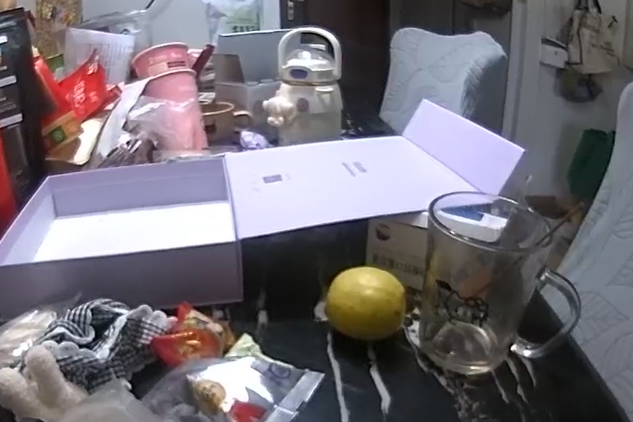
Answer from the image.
### Horizontal direction for moving the lemon to the white box at 158,232? (left/right)
left

### Does the lemon have to move farther from or closer to the camera to get to the white box at 158,232?
farther

### From the lemon, which vertical direction in the image leads to the white box at 158,232? Say up or down.
up

### Does the lemon measure under 14 centimetres across? Write 1 for yes and 0 for no.
1

